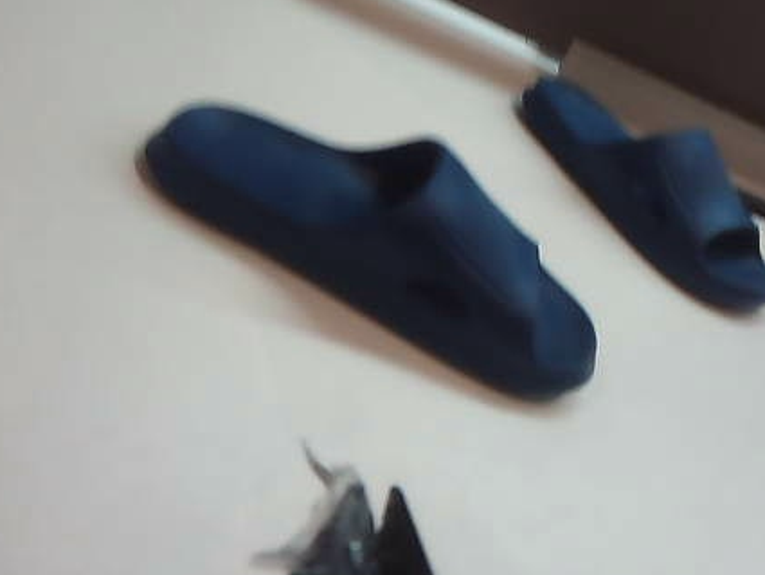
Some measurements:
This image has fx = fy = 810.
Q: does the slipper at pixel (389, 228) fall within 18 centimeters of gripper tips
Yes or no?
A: no
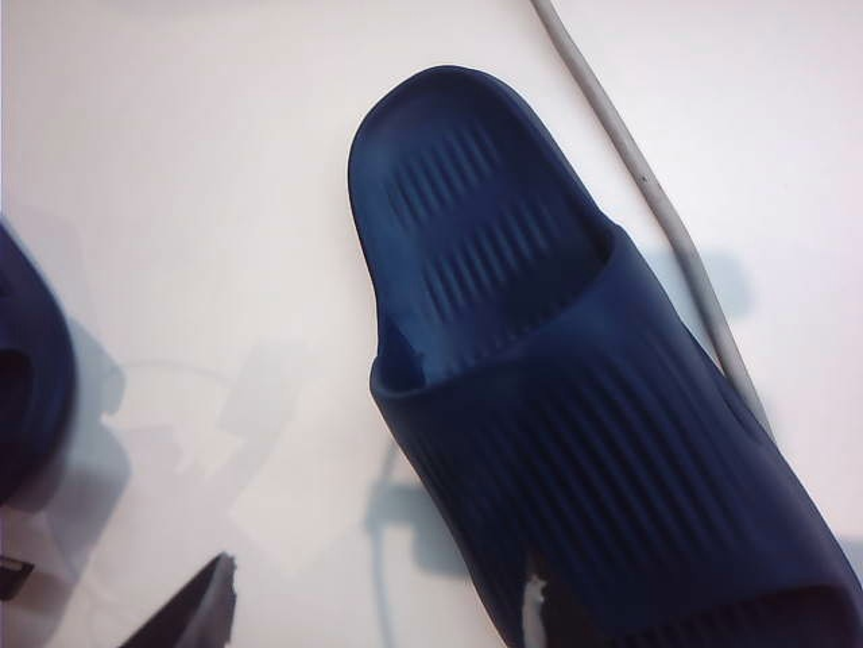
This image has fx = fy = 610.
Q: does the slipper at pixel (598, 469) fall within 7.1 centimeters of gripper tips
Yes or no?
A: no
